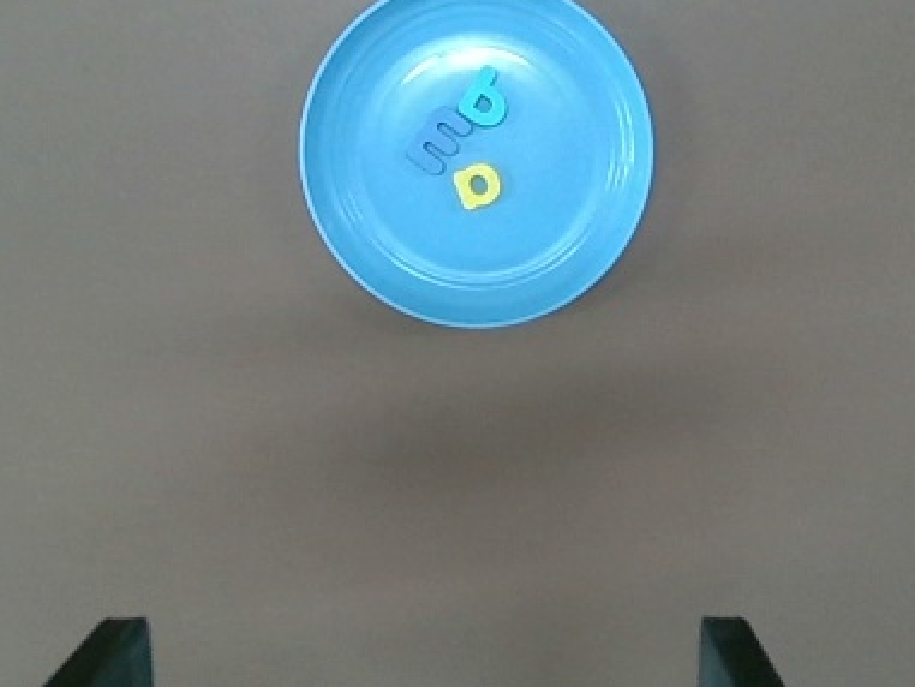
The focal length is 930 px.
To line the gripper up with the blue plate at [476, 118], it should move 0.3cm to the right and 12.5cm up.
For the fingertips to be even with the blue plate, the arm must advance 37.8cm.
